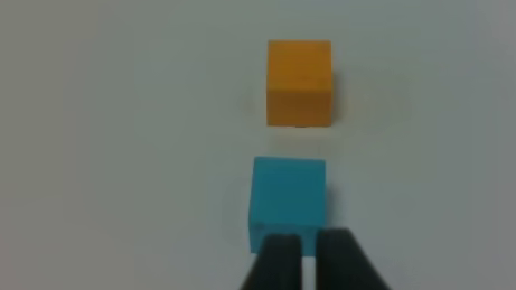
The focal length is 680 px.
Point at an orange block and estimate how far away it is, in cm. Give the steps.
Position in the image: (298, 64)
Edges: (299, 40), (299, 125)
Apparent size = 125 - 40 = 85 px
Real size ≈ 5.5 cm
Distance from the camera = focal length * real size / apparent size = 680 * 5.5 / 85 = 44.0 cm
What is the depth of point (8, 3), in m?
0.510
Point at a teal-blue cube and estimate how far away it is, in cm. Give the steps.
Position in the image: (289, 194)
Edges: (249, 203), (326, 208)
Apparent size = sqrt((326 - 249)^2 + (208 - 203)^2) = 77 px
Real size ≈ 4.2 cm
Distance from the camera = focal length * real size / apparent size = 680 * 4.2 / 77 = 37.1 cm
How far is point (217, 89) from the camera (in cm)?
46.1
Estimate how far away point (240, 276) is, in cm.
38.0
